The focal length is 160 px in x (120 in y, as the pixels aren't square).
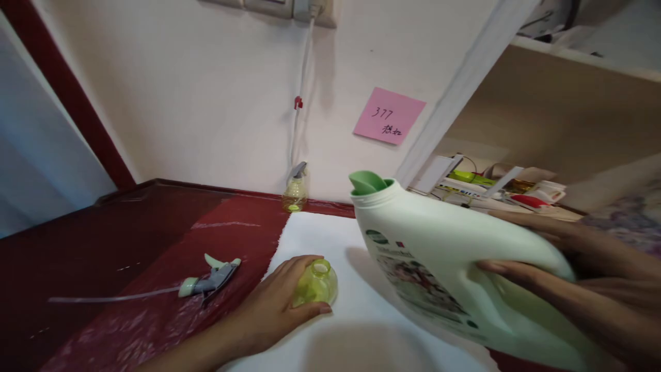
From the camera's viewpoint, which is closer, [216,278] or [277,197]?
[216,278]

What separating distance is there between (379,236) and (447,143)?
0.996m

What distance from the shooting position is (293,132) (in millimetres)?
427

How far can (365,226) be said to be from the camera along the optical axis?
7.45 inches

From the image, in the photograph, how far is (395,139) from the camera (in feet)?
1.462

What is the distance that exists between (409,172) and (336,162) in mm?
230

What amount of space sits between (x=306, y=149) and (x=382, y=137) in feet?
0.700

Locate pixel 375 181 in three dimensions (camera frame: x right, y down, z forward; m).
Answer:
(0.058, -0.007, 0.187)

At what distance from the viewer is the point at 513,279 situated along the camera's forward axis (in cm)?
12.6

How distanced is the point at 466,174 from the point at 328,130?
93.7cm

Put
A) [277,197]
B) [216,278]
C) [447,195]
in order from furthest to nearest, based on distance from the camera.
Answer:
1. [447,195]
2. [277,197]
3. [216,278]

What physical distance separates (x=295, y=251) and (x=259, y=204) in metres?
0.239

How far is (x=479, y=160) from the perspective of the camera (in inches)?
35.43

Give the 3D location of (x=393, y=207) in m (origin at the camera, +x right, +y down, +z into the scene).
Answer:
(0.069, 0.029, 0.163)

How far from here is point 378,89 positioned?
1.246 feet

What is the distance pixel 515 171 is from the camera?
0.573m

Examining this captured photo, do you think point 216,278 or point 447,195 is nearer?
point 216,278

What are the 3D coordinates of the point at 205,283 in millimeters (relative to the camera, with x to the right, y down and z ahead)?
(-200, 215, 271)

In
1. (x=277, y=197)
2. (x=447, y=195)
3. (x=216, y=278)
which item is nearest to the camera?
(x=216, y=278)

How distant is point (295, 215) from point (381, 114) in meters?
0.426

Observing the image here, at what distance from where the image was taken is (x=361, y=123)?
1.383ft

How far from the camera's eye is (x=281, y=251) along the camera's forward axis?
356 mm
